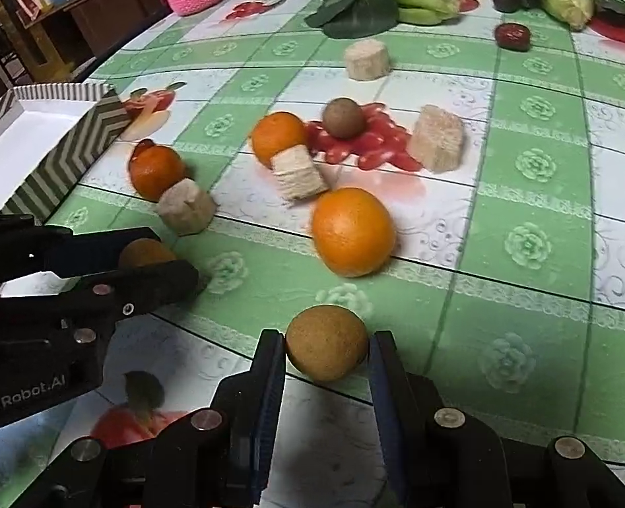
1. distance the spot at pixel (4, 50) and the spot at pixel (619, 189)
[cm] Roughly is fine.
It's about 501 cm.
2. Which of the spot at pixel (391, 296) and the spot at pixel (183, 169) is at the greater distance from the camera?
That's the spot at pixel (183, 169).
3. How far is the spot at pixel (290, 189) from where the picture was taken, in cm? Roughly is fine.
It's about 18 cm away.
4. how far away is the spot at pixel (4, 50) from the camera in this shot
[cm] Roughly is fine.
About 303 cm from the camera.
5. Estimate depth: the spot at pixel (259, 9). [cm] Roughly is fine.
38 cm, roughly.
